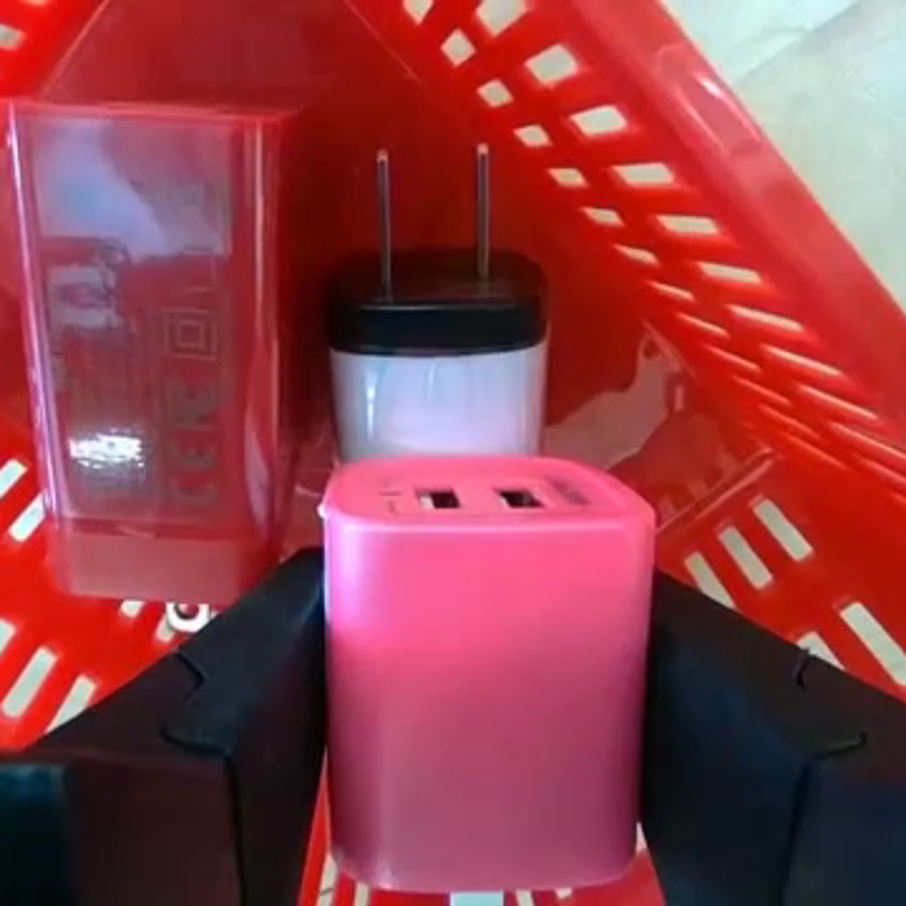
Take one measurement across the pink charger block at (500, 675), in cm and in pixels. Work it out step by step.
Real size: about 3.1 cm
Opposite edges: (328, 675), (643, 675)
Size in pixels = 643 - 328 = 315 px
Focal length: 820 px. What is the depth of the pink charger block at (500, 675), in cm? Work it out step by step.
Depth = focal length * real size / size in pixels = 820 * 3.1 / 315 = 8.1 cm
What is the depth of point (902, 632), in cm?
10.6
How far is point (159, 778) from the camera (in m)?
0.05
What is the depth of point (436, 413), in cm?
10.0
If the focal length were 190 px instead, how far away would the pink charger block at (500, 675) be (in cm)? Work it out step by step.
Depth = focal length * real size / size in pixels = 190 * 3.1 / 315 = 1.9 cm
